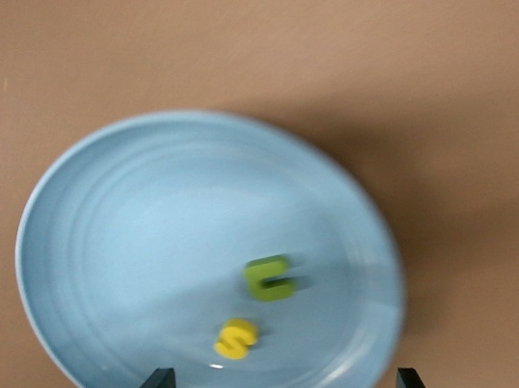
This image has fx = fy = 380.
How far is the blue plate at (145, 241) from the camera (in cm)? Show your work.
Actual size ≈ 19.3 cm
Opposite edges: (30, 198), (390, 356)
Apparent size = √((390 - 30)² + (356 - 198)²) = 393 px
Depth = focal length × actual size / apparent size = 380 × 19.3 / 393 = 18.7 cm
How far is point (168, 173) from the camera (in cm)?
18.6
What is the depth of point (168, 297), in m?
0.214
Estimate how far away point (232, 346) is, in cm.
21.7
